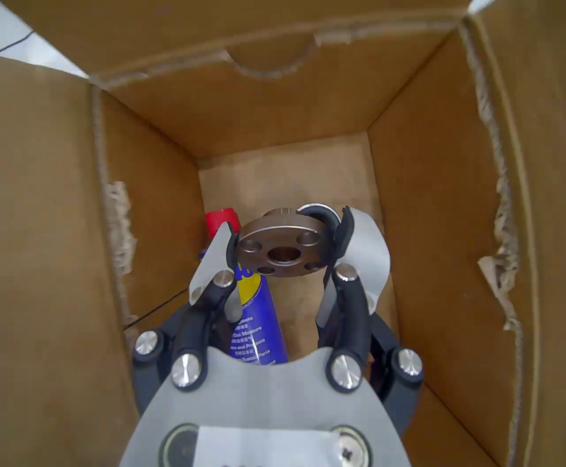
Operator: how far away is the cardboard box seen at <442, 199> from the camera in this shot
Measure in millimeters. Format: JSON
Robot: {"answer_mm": 152}
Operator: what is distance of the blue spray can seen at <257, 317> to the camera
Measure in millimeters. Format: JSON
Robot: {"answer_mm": 203}
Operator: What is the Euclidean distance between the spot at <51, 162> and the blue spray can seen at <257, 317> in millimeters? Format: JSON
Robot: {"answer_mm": 185}
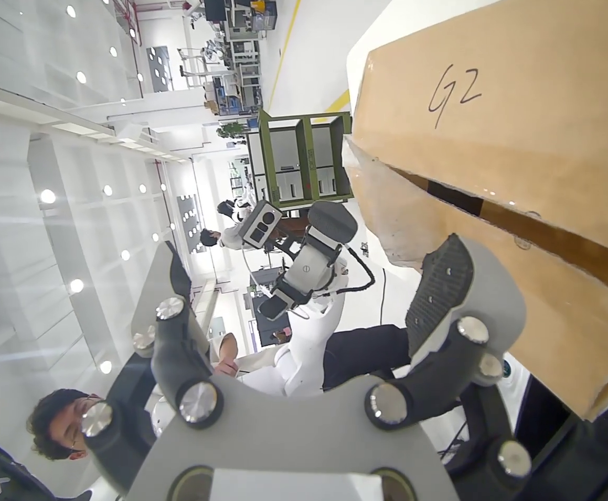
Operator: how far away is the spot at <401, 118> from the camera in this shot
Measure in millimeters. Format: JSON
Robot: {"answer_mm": 225}
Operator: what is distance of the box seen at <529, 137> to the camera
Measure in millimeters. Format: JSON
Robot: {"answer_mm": 127}
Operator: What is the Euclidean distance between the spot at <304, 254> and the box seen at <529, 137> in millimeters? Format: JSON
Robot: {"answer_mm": 242}
